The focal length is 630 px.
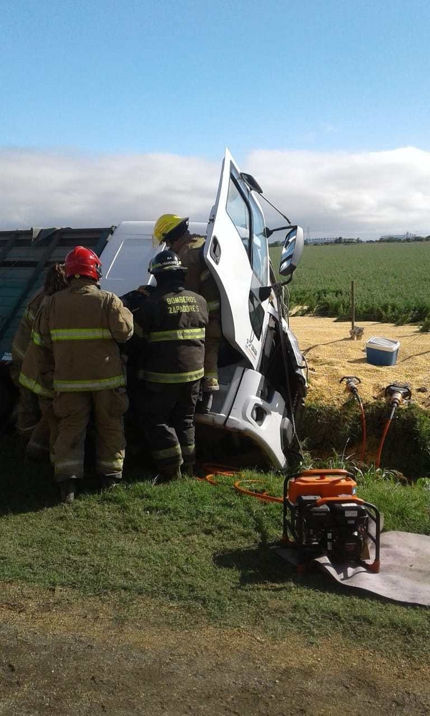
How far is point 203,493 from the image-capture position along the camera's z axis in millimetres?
5383

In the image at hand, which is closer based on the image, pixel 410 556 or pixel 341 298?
pixel 410 556

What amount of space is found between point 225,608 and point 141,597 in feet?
1.75

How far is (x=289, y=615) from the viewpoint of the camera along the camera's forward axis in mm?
3660

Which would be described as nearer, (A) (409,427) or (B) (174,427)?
(B) (174,427)

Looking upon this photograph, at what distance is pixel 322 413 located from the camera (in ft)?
24.7

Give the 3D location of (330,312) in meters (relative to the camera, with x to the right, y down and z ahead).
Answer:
(3.70, -1.47, 20.31)

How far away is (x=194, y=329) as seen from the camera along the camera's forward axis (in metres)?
5.62

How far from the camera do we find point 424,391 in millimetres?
7973

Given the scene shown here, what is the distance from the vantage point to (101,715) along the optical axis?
281cm

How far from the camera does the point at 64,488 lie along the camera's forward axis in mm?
5297

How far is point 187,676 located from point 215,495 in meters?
2.35

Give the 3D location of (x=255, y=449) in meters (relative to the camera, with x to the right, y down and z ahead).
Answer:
(0.42, 0.96, 6.64)

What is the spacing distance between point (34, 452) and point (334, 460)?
3200 mm

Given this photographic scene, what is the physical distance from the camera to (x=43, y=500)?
5.34 metres

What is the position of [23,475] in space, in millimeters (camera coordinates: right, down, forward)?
(-1753, 1078, 5773)

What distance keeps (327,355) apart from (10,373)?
5.74m

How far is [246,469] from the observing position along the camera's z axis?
20.6ft

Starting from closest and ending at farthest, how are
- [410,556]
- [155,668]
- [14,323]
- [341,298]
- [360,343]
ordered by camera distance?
[155,668] < [410,556] < [14,323] < [360,343] < [341,298]

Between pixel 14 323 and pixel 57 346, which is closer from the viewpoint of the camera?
pixel 57 346

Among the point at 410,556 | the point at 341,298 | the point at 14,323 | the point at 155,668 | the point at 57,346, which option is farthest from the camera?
the point at 341,298

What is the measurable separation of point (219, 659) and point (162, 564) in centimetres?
111

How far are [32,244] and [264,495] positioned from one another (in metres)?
4.52
